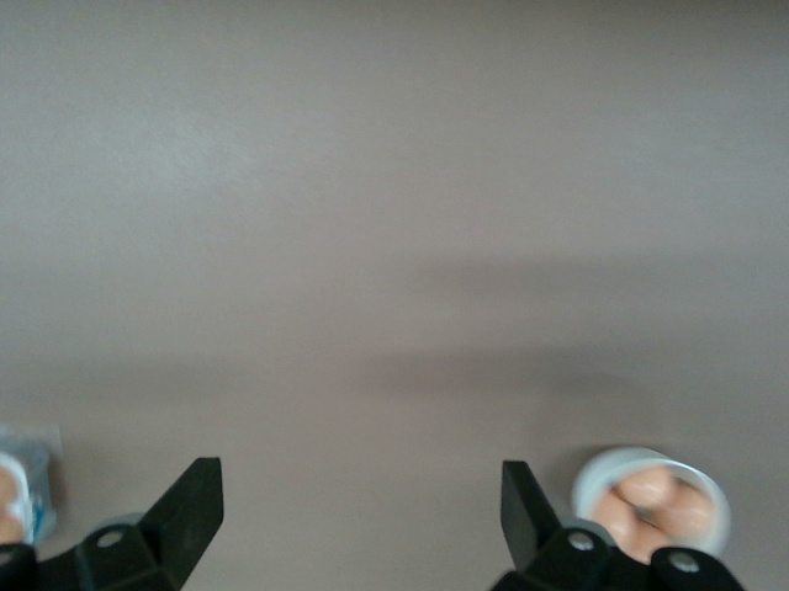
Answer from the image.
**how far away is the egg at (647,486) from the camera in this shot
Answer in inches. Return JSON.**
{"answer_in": 15.1}

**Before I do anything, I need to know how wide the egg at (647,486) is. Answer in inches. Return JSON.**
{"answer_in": 1.7}

